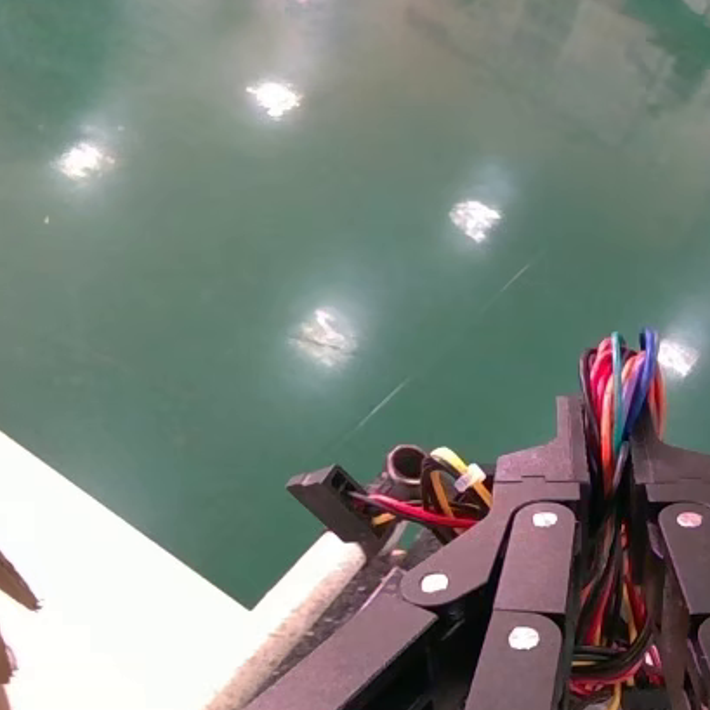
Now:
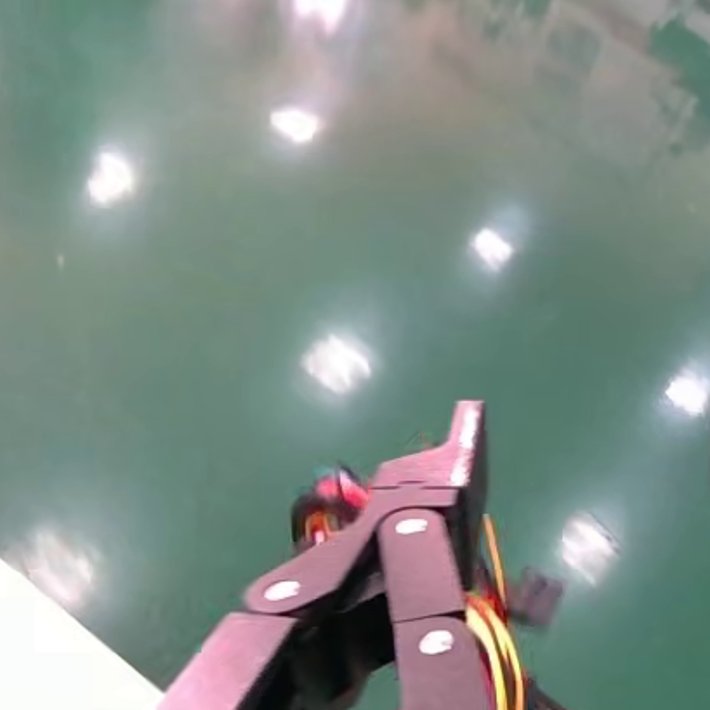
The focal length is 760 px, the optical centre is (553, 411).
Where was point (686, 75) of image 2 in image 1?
[662, 34]
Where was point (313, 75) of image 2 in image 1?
[287, 41]
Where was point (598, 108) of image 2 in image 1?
[573, 69]
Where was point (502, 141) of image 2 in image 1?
[478, 104]
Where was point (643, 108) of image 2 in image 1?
[618, 68]
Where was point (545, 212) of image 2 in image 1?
[528, 176]
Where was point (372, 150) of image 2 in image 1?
[349, 115]
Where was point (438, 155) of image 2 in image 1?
[415, 119]
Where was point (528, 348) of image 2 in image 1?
[508, 302]
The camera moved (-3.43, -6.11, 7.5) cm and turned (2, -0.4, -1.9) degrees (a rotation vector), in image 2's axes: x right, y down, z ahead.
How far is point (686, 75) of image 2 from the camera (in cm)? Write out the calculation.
In image 1: (662, 34)
Lens distortion: small
With the camera's turn undone = (662, 34) rotated by (-2, 0.4, 1.9) degrees = (677, 70)
Parallax in x = 677 − 686 = -9 px, too small to triangulate
Depth by eye ≈ 383.1 cm
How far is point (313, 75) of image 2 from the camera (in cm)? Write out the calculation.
In image 1: (287, 41)
Lens distortion: small
With the camera's turn undone = (287, 41) rotated by (-2, 0.4, 1.9) degrees = (309, 66)
Parallax in y = 66 − 75 = -9 px, too small to triangulate
Depth by eye ≈ 240.8 cm
